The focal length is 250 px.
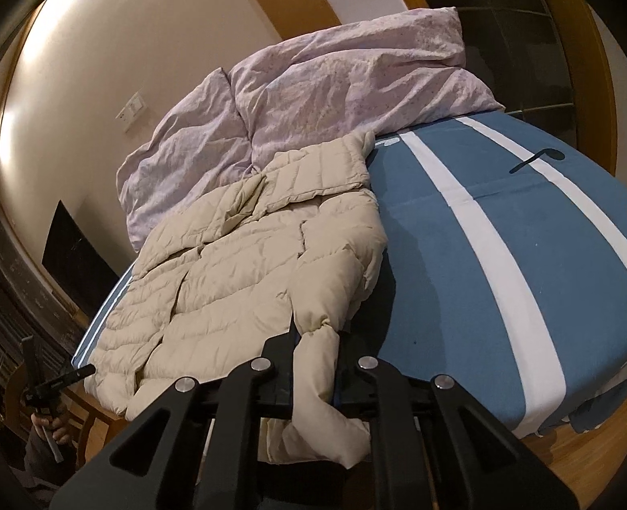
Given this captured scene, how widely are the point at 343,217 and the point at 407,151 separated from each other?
0.719ft

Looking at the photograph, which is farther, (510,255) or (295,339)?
(510,255)

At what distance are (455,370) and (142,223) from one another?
36.98 inches

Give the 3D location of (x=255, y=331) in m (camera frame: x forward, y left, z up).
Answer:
(0.169, 0.041, -0.055)

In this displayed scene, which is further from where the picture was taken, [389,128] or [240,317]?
[389,128]

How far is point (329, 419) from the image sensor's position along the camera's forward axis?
6.3 centimetres

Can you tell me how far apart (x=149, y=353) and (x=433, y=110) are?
0.606m

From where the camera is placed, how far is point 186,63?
521mm

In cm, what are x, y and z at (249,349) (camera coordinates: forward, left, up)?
(15.7, 4.4, -6.4)

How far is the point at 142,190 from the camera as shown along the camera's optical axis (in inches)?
26.93

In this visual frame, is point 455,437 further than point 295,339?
No

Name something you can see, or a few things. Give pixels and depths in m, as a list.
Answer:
- jacket (234, 282): 0.239 m

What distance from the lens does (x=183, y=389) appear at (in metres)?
0.062

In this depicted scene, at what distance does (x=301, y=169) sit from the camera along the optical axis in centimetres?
36.8

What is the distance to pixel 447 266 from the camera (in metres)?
0.168

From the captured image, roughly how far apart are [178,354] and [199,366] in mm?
40

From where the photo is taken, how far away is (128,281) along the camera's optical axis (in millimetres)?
594

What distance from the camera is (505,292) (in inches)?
5.04
